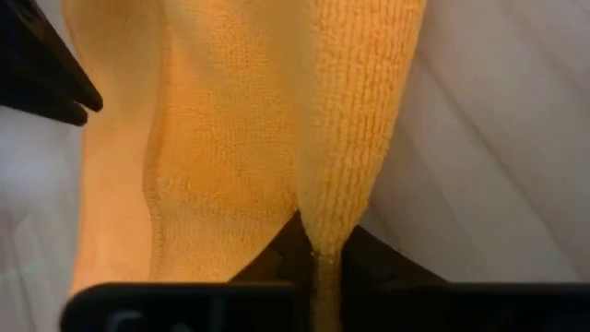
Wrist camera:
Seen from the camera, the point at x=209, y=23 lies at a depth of 12.4 cm.
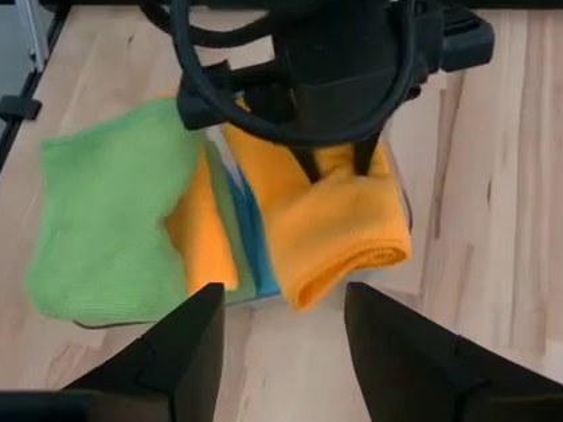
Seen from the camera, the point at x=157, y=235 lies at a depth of 28.0 cm.
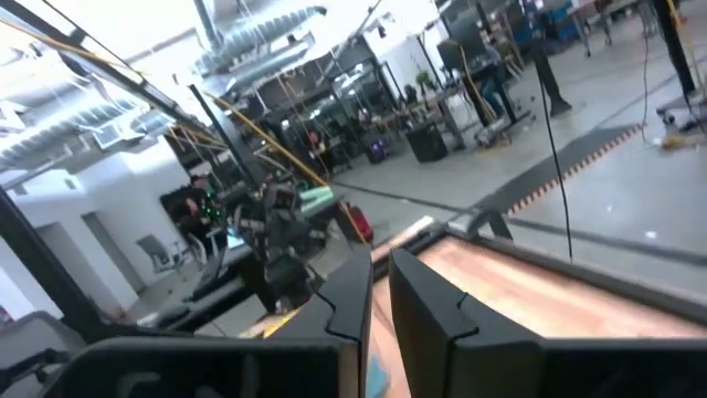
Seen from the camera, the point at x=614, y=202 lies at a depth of 225.2 cm.
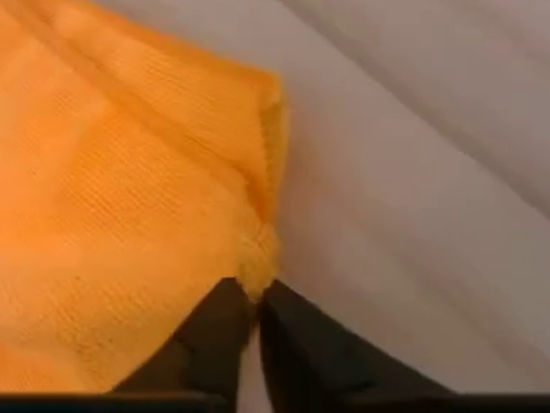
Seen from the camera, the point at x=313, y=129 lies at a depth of 14.2 cm.
